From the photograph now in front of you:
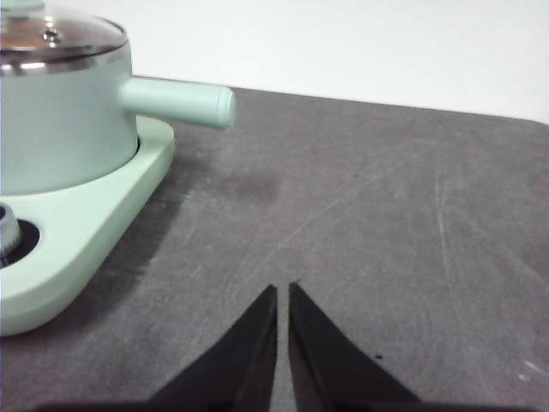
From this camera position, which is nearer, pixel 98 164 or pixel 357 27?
pixel 98 164

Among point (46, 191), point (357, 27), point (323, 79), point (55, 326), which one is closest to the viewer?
point (55, 326)

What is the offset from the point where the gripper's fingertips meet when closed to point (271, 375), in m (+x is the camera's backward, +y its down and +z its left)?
(0.016, 0.017, 0.004)

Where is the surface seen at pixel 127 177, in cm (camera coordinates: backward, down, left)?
(-29.8, -2.1, 11.8)

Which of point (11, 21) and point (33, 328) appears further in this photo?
point (11, 21)

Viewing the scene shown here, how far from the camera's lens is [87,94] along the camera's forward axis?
260mm

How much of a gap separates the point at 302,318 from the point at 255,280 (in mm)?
203

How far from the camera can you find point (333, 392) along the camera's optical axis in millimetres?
68

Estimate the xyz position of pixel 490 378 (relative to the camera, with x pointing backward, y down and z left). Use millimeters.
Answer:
(-242, 108, -130)

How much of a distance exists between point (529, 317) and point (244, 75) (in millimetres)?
569

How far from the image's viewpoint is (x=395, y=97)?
2.247ft

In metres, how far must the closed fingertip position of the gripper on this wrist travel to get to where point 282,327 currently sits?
0.148

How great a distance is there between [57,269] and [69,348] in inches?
2.16

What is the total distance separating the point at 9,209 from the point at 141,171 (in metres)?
0.102

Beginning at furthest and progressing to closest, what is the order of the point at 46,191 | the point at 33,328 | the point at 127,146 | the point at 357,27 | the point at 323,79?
the point at 323,79, the point at 357,27, the point at 127,146, the point at 46,191, the point at 33,328

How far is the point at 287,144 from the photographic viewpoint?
1.678ft

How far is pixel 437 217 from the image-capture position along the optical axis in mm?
392

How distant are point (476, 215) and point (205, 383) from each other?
394mm

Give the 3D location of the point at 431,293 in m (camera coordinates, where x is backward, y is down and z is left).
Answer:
(-0.300, 0.069, -0.116)

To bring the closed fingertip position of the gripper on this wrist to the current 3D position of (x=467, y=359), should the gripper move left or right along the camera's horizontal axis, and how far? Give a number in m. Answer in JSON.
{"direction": "right", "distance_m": 0.120}

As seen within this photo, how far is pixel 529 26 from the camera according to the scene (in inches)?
23.88

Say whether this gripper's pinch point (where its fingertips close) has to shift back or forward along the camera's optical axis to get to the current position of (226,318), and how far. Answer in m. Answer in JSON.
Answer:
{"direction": "forward", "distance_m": 0.140}

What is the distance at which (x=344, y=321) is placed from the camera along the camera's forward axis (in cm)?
27.0

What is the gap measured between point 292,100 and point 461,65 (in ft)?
0.939

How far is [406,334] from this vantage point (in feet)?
0.871

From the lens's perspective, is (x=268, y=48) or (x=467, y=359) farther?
(x=268, y=48)

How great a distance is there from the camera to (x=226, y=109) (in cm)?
28.1
